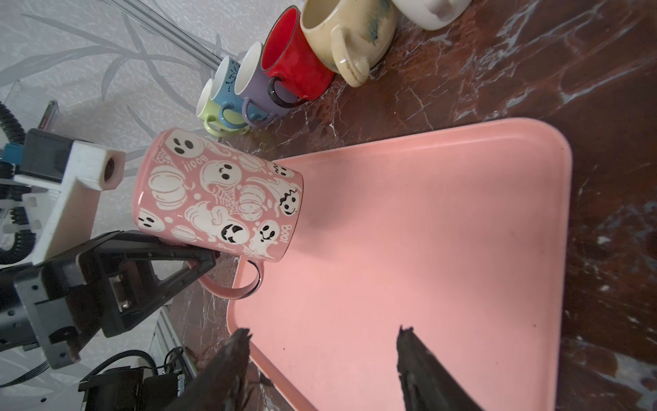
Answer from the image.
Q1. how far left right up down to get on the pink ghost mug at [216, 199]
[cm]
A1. left by 7.8, up by 1.7

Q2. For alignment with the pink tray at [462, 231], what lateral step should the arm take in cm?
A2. right by 10.8

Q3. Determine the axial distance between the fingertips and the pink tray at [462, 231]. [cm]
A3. 9.0

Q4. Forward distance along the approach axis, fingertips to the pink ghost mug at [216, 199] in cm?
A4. 9.1

